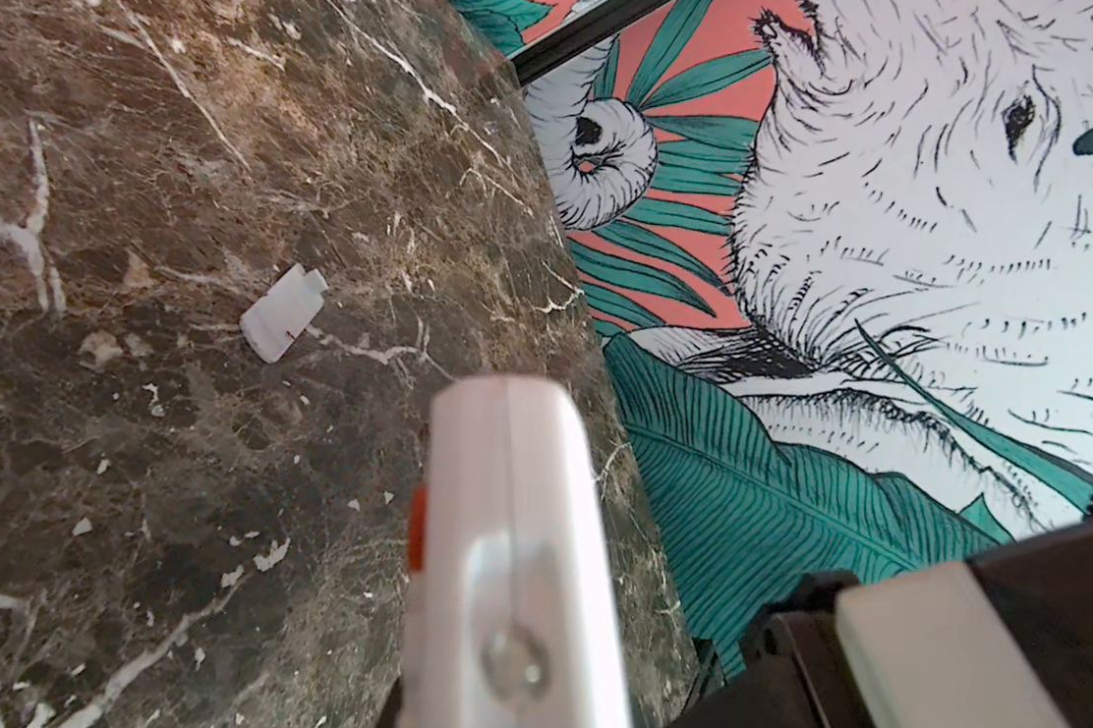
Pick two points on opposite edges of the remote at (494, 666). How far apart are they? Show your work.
True span ≈ 2.2 cm
Edge pixels: (402, 679), (621, 650)
Span in pixels = √((621 - 402)² + (679 - 650)²) = 221 px
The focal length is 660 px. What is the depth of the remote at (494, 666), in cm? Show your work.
Distance = focal length × true span / span in pixels = 660 × 2.2 / 221 = 6.6 cm
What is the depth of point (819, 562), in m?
0.735
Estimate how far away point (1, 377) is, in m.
0.207
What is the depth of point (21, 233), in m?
0.227
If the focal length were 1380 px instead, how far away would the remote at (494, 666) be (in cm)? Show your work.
Distance = focal length × true span / span in pixels = 1380 × 2.2 / 221 = 13.7 cm
